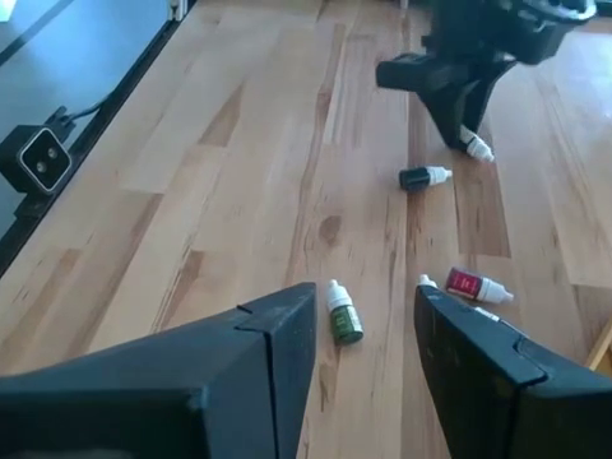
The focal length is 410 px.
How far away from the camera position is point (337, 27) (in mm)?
563

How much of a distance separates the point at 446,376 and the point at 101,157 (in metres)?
0.415

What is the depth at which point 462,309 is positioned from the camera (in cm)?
8.7

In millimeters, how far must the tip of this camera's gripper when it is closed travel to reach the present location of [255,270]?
232

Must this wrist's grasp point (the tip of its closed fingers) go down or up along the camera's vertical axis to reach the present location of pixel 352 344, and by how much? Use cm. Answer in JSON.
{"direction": "down", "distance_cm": 6.3}

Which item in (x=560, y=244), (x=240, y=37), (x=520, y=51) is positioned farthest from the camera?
(x=240, y=37)

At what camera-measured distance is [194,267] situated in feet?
1.101

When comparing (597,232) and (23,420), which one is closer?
(23,420)

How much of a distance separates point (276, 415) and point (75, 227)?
356 mm

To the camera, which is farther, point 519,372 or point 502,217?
point 502,217

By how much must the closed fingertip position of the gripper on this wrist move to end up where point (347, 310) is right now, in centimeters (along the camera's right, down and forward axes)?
(1.3, 3.9, 18.9)

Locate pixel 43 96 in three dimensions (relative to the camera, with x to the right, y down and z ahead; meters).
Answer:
(-1.078, -0.550, 1.763)

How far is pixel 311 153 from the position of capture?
16.24 inches

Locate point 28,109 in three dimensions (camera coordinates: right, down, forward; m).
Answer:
(-1.109, -0.483, 1.716)

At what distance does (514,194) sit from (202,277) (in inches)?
11.35

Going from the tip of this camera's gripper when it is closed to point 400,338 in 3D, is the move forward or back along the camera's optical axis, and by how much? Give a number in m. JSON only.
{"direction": "forward", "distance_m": 0.186}

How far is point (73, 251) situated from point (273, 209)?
0.167m

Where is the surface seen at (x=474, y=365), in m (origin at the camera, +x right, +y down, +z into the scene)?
(0.029, 0.024, 0.070)

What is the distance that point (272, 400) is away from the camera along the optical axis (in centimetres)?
6.2

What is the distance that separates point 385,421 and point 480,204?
21.1cm

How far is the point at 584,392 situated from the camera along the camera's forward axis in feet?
0.146

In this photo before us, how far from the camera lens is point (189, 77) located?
0.495 m

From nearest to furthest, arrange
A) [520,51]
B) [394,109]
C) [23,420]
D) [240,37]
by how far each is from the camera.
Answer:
[23,420] → [520,51] → [394,109] → [240,37]

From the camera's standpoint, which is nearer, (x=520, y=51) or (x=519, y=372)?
(x=519, y=372)

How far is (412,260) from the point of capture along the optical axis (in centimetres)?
33.4

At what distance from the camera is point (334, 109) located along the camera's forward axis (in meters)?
0.456

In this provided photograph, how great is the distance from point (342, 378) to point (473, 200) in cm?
20.3
